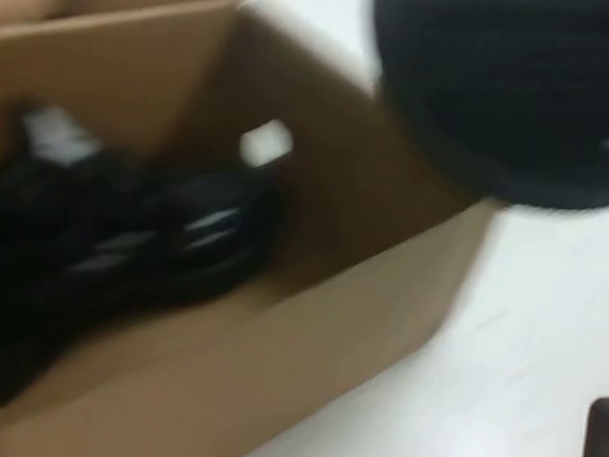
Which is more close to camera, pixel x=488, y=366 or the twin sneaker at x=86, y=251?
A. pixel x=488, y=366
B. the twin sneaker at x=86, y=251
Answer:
B
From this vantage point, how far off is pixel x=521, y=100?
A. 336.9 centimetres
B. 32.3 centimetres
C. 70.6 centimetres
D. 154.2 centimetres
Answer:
B
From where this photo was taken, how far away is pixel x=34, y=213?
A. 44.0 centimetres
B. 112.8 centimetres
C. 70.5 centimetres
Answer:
A
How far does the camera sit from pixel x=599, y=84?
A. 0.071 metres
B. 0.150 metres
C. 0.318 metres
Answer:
C
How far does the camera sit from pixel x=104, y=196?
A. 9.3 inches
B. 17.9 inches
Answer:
B
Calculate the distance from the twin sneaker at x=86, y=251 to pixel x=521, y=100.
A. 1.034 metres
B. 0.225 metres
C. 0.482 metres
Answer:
B
